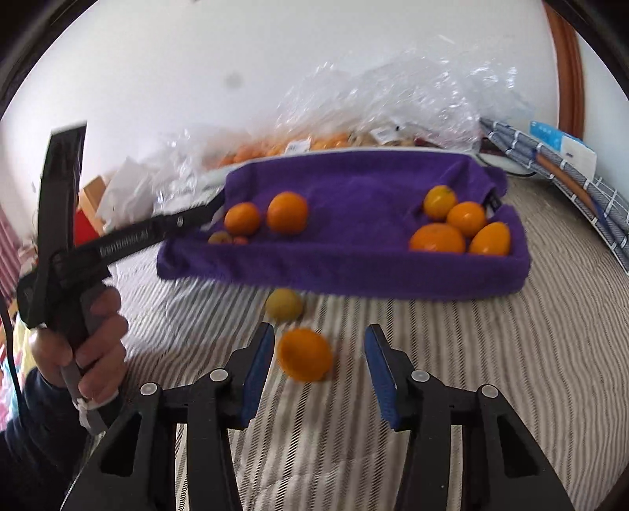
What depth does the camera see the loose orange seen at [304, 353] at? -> Roughly 127 millimeters.
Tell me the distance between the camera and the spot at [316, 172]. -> 325 millimeters, roughly.
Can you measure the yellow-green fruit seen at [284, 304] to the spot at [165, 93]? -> roughly 667 millimeters
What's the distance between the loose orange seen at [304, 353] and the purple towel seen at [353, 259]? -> Approximately 68 millimeters.
